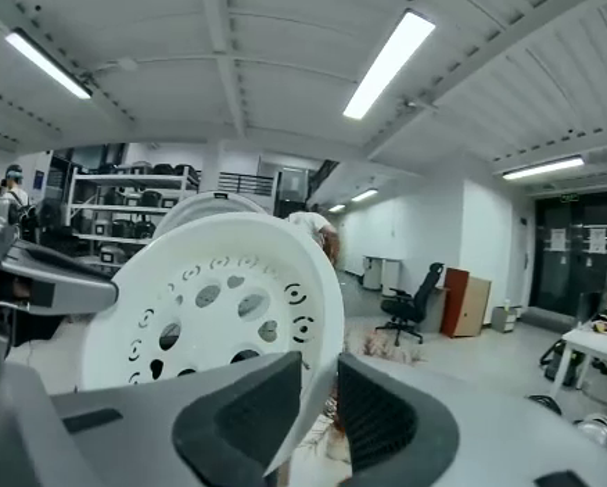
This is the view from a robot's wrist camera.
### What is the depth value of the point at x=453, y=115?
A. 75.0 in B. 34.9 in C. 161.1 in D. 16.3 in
A.

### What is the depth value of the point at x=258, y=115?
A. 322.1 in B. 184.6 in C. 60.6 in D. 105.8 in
D.

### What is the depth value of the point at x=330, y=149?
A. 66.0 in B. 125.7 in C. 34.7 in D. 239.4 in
B.

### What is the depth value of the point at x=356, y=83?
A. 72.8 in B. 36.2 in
A.

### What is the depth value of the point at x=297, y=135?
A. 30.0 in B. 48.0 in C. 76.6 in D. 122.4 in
D.

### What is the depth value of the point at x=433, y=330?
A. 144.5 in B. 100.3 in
B.

